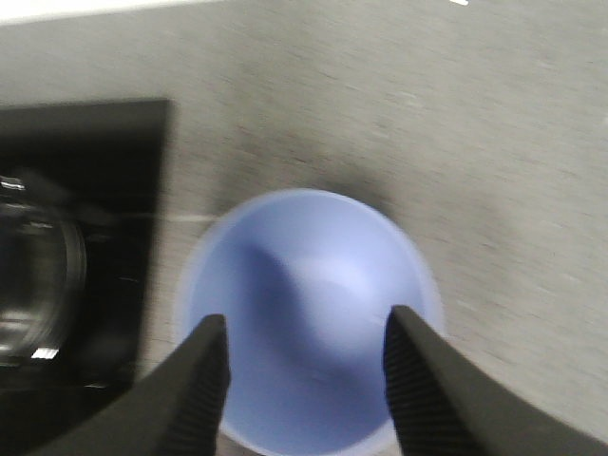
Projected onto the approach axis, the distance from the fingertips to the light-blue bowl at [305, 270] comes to 0.192 m.
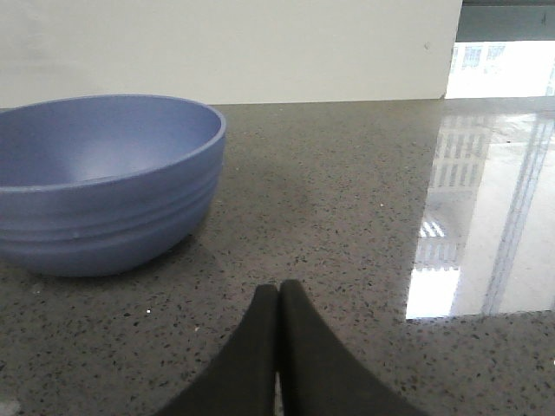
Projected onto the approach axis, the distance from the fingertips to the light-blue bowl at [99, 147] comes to 0.201 m.
